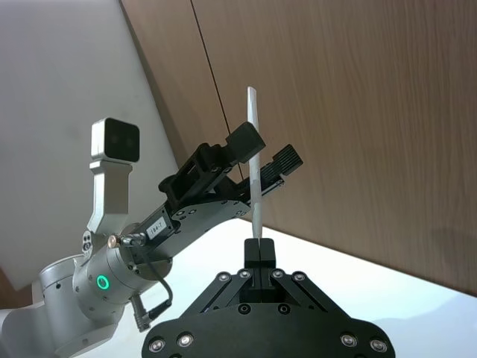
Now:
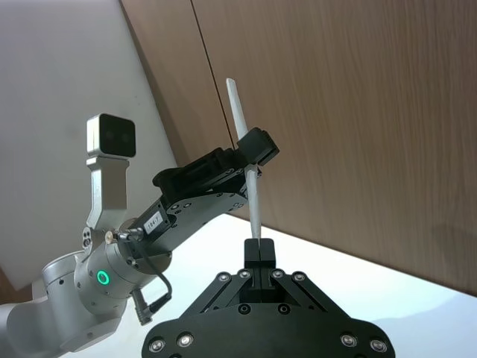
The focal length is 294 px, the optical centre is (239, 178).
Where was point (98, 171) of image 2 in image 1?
[101, 175]
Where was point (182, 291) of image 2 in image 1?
[183, 292]
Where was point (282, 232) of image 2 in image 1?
[283, 232]
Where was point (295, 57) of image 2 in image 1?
[295, 57]
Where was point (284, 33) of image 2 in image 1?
[284, 34]
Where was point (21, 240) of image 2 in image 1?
[21, 240]
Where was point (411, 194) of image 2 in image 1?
[412, 195]
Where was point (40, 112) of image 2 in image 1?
[40, 113]
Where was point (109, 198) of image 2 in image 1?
[111, 202]
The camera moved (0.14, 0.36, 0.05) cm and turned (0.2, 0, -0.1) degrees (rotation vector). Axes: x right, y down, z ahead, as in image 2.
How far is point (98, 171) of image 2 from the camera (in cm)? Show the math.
In image 1: (101, 175)
Lens distortion: small
With the camera's turn undone = (101, 175) rotated by (-0.2, 0, 0.1) degrees = (101, 176)
Disparity in y = 176 - 171 = 5 px, too small to triangulate
Depth by eye ~ 28.1 cm
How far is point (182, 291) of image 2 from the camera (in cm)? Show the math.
In image 1: (183, 292)
Lens distortion: small
With the camera's turn undone = (183, 292) rotated by (-0.2, 0, 0.1) degrees = (183, 293)
Disparity in y = 293 - 291 = 2 px, too small to triangulate
Depth by eye ~ 58.5 cm
